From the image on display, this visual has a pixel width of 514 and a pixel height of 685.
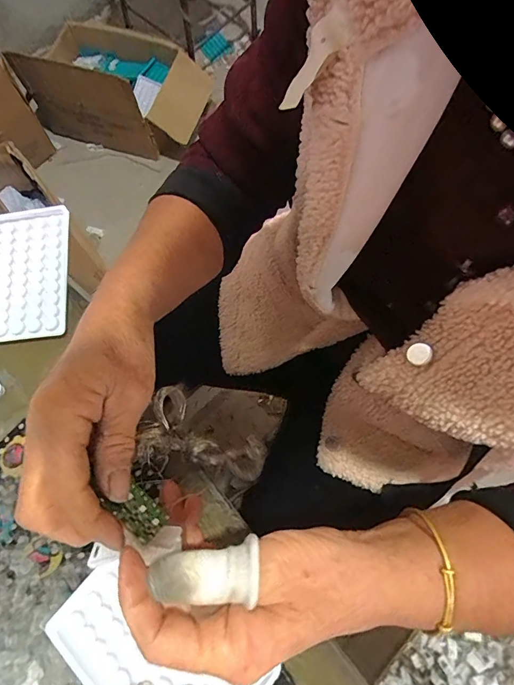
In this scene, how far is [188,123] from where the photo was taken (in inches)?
47.30

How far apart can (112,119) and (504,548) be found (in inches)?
48.22

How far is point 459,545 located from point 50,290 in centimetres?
36.1

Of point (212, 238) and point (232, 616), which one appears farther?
point (212, 238)

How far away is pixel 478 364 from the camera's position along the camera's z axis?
0.260 metres

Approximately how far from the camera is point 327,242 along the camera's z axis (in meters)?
0.263

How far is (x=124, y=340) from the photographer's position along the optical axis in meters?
0.220

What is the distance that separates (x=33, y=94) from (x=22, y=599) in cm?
128.4

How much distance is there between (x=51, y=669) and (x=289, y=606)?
20.3cm

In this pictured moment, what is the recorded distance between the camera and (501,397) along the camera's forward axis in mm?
248

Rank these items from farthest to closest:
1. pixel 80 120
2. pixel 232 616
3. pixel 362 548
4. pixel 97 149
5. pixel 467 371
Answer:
pixel 97 149
pixel 80 120
pixel 467 371
pixel 362 548
pixel 232 616

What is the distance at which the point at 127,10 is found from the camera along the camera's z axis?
120.9 centimetres

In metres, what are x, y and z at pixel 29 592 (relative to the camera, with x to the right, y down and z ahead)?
(-0.170, 0.185, 0.288)

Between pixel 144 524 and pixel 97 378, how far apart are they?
0.276ft

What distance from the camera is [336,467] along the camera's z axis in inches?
17.77

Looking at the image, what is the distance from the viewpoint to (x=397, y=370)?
0.932ft

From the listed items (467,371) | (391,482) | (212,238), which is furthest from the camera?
(391,482)

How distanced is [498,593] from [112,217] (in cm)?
121.5

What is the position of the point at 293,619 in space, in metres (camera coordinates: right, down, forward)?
(0.016, 0.126, 0.190)

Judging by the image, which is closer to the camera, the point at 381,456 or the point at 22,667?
the point at 22,667

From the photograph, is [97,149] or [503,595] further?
[97,149]

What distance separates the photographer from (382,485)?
17.23 inches

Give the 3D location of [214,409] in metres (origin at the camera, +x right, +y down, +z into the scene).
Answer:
(-0.114, 0.170, 1.022)
